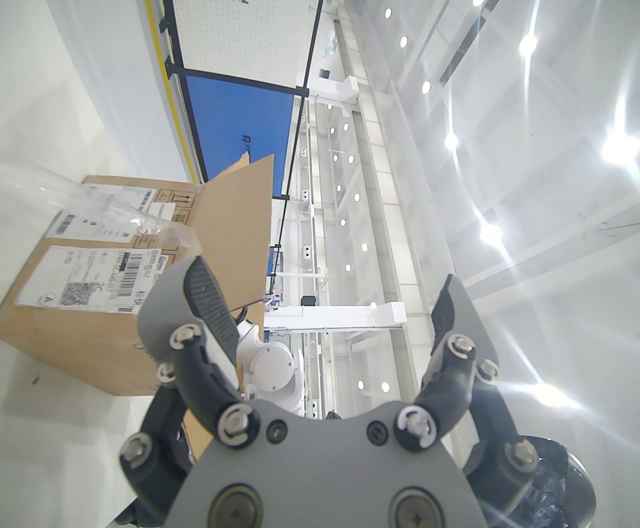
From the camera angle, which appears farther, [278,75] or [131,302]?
[278,75]

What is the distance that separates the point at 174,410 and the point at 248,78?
2583 mm

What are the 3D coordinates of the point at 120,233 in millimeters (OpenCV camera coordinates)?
(-246, -36, 273)

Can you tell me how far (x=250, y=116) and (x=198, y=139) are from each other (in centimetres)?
65.4

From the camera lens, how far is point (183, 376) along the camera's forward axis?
2.77 inches

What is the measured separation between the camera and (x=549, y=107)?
9.676ft

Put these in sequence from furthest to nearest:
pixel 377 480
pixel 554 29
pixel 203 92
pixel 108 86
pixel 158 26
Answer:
pixel 554 29, pixel 203 92, pixel 158 26, pixel 108 86, pixel 377 480

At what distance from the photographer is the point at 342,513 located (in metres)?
0.044

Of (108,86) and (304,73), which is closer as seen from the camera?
(108,86)

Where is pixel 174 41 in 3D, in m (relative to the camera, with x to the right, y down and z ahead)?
(-1.182, -1.713, 1.700)

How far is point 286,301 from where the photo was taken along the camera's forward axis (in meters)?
6.808

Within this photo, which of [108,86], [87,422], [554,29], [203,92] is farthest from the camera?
[554,29]

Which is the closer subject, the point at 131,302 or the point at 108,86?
the point at 131,302

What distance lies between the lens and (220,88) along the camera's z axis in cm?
202.8

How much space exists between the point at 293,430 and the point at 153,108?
2414 millimetres

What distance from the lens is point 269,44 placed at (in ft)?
5.815

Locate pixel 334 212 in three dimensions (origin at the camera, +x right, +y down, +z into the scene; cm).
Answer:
(26.2, -165.6, 771.7)

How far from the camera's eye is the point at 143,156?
163.8 cm

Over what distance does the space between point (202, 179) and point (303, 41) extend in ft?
6.346

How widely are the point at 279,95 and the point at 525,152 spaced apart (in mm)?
3529

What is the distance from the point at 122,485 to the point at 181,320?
61.5cm

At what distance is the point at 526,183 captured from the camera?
3.316m

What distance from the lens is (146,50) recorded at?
1.489 meters
